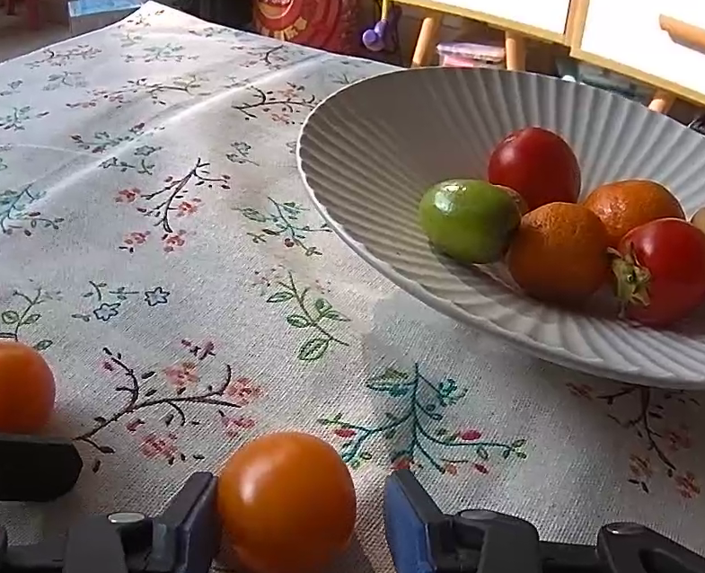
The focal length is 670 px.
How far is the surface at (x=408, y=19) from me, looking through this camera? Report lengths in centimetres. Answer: 124.4
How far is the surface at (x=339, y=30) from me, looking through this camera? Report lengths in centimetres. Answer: 135.5
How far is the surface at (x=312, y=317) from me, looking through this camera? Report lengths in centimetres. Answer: 21.3
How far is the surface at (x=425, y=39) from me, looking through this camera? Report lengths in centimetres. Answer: 120.3
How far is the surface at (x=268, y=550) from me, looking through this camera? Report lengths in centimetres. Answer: 13.1
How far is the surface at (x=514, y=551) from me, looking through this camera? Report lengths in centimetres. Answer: 8.3
